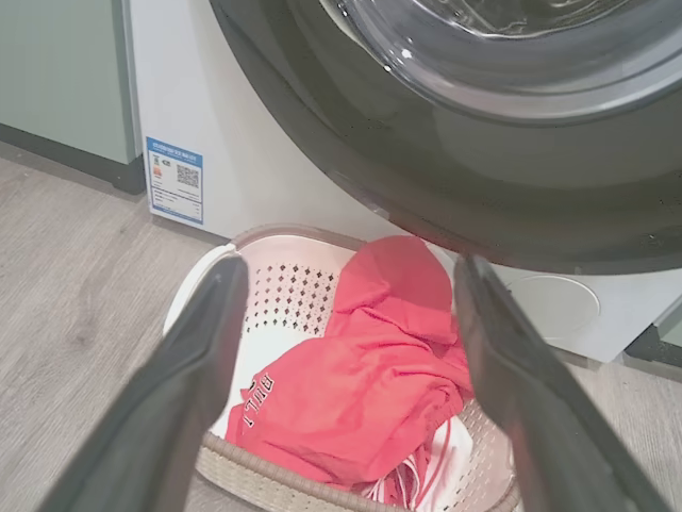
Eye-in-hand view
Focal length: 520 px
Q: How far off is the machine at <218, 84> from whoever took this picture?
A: 20.5 inches
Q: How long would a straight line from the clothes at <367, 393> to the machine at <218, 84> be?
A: 13.0 inches
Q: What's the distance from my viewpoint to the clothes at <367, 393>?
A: 18.1 inches
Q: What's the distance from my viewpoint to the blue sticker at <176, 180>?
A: 25.0 inches
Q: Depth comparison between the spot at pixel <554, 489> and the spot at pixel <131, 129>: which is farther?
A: the spot at pixel <131, 129>
